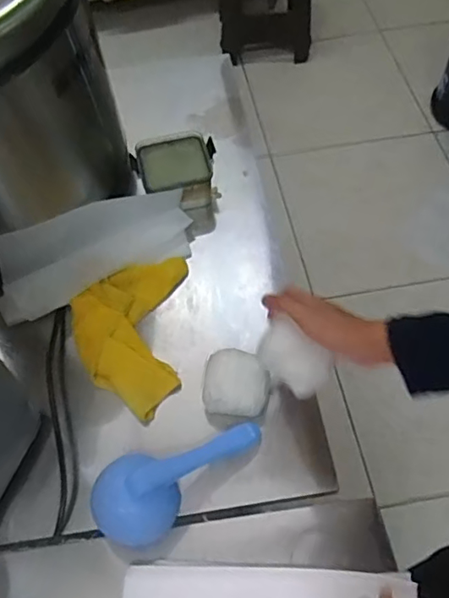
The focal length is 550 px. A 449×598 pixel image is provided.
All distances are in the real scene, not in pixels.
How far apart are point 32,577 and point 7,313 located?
34.5cm

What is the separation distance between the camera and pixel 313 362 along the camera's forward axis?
0.594m

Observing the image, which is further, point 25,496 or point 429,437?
point 429,437

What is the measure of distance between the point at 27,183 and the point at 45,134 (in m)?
0.072

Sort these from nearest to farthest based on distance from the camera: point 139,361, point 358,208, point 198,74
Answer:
point 139,361, point 198,74, point 358,208

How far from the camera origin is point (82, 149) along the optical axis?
2.626 feet

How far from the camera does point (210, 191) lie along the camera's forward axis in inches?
33.68

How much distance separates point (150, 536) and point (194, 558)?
5.6 cm

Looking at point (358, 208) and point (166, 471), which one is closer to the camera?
point (166, 471)

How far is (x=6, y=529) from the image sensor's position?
2.087ft

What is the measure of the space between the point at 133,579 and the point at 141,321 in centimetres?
31.7

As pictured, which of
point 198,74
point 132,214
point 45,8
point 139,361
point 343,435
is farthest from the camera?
point 343,435

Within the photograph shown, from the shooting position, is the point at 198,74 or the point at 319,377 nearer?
the point at 319,377

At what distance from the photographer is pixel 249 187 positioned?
910 millimetres

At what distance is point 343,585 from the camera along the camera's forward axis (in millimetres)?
577

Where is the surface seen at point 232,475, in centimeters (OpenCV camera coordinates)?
(1.0, 21.2, 65.5)

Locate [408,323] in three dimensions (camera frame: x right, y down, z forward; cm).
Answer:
(18.0, 2.5, 54.0)

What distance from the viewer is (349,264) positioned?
1.814 m

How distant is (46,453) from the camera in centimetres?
69.1

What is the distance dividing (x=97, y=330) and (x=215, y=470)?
0.780 feet

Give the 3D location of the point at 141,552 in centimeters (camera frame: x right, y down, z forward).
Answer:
(-9.2, 28.3, 60.8)

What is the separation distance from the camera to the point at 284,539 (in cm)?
62.1

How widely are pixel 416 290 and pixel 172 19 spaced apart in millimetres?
1810
